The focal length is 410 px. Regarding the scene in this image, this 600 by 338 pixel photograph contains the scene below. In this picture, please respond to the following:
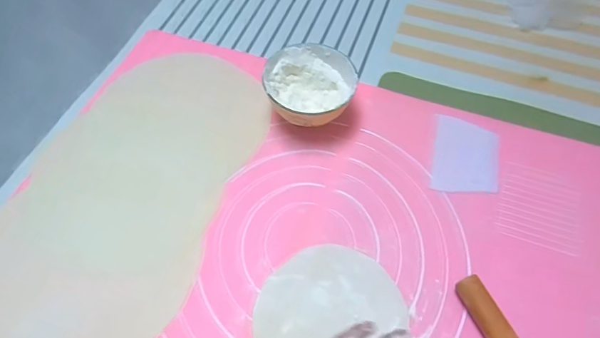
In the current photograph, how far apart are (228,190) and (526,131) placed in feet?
1.371

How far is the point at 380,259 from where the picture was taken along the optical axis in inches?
17.62

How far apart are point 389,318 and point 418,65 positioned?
0.382m

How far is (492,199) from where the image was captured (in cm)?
48.4

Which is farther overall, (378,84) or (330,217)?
(378,84)

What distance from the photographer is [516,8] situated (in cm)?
66.2

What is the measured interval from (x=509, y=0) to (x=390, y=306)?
54.7 centimetres

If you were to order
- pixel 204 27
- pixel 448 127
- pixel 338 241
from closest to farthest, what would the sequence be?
pixel 338 241 → pixel 448 127 → pixel 204 27

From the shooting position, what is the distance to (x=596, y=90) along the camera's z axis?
0.584 metres

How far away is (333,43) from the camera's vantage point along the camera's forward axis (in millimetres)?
629

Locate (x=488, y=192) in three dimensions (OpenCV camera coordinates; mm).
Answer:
(224, 28, 485)

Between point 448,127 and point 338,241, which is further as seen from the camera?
point 448,127

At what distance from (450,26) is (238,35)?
13.62 inches

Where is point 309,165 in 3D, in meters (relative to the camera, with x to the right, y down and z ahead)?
(0.012, -0.005, 0.512)

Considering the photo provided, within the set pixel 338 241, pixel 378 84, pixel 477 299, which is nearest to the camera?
pixel 477 299

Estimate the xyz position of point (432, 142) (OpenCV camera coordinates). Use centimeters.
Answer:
(17.1, -3.4, 52.6)

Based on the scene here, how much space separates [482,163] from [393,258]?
16.9 cm

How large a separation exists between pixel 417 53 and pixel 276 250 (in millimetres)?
391

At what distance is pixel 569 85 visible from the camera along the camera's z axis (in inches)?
23.61

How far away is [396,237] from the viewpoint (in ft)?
1.513

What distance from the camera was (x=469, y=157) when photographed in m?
0.507

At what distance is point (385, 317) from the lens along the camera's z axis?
410mm

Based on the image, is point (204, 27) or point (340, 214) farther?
point (204, 27)
